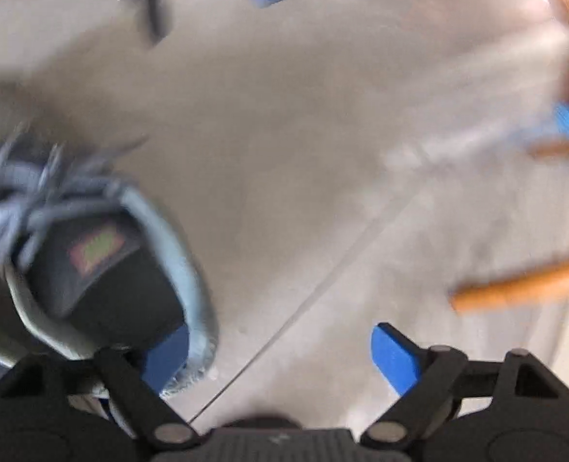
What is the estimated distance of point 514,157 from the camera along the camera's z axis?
614 mm

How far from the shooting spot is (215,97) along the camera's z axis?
0.302 metres

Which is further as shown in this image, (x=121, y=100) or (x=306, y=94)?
(x=306, y=94)

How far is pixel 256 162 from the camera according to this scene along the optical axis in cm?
31.6

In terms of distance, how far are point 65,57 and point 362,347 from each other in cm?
39.3

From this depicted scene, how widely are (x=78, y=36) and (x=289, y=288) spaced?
11.63 inches

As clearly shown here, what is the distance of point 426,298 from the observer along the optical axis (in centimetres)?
41.4

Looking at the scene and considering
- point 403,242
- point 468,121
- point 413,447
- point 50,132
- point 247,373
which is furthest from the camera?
point 468,121

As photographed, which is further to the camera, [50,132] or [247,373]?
[247,373]

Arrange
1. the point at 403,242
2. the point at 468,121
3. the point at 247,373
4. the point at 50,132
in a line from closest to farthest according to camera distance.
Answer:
the point at 50,132, the point at 247,373, the point at 403,242, the point at 468,121

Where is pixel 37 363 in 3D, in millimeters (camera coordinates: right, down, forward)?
(-61, 32, 69)

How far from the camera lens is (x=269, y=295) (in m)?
0.309

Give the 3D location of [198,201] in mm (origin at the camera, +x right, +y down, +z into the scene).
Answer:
(-69, -24, 285)

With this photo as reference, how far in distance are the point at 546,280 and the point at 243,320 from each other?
31.2 centimetres

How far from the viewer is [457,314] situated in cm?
45.0

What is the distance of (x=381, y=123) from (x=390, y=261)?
0.163m

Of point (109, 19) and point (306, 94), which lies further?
point (306, 94)

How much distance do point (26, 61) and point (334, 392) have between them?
416mm

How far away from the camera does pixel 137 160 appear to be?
0.860ft

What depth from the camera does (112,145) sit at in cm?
25.2

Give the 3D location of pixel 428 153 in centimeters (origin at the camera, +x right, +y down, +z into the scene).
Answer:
(19.2, -10.5, 45.0)

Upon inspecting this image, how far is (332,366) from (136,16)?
38.1cm

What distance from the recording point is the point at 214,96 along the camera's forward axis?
0.301 meters
